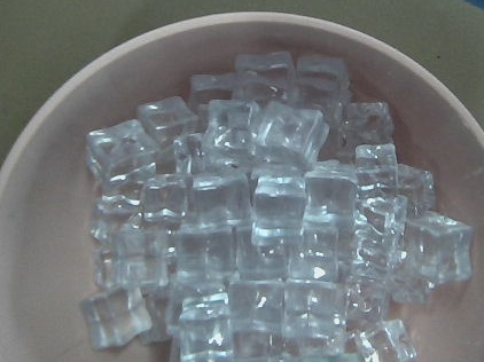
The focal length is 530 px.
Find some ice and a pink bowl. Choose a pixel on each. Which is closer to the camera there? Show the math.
Ice: at (115, 312), depth ≈ 24.4 cm
Pink bowl: at (36, 274), depth ≈ 22.0 cm
Depths: 22.0 < 24.4
Closer to the camera: pink bowl
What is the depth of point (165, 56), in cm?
20.5
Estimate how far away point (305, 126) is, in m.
0.226
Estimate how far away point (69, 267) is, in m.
0.242
